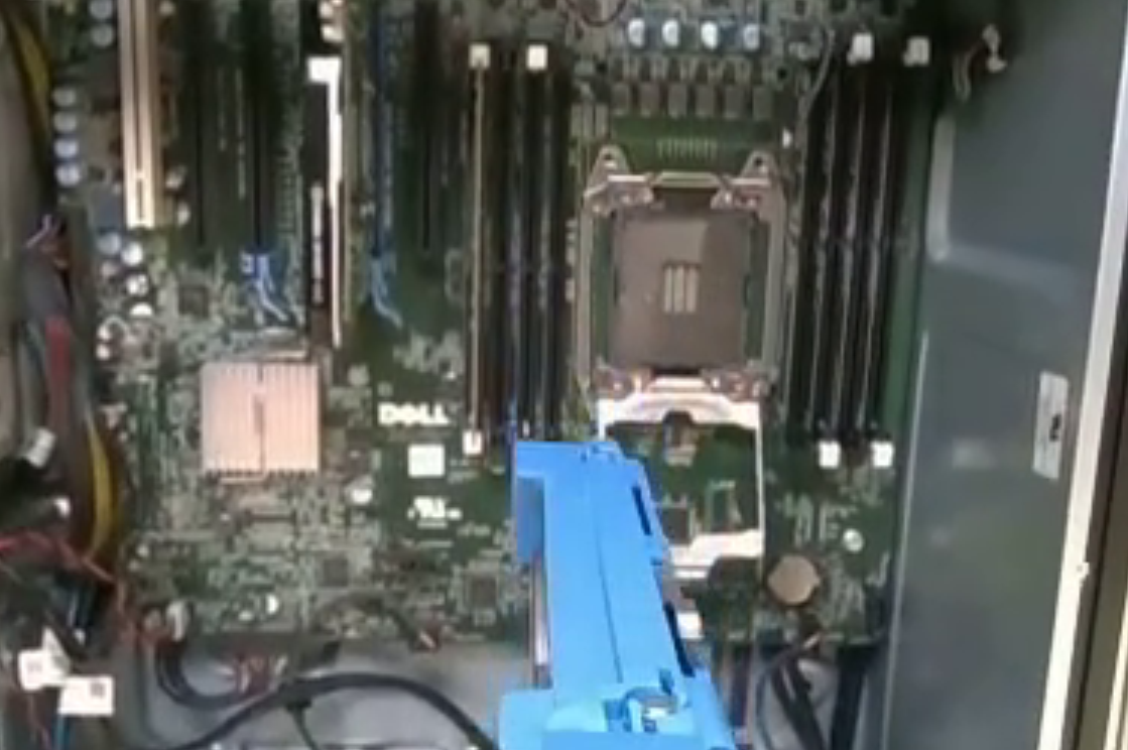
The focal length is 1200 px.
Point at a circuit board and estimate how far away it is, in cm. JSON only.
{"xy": [452, 52], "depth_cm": 43.6}
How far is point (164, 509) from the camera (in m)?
0.472
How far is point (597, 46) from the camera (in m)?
0.438
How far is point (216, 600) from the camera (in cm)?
48.2
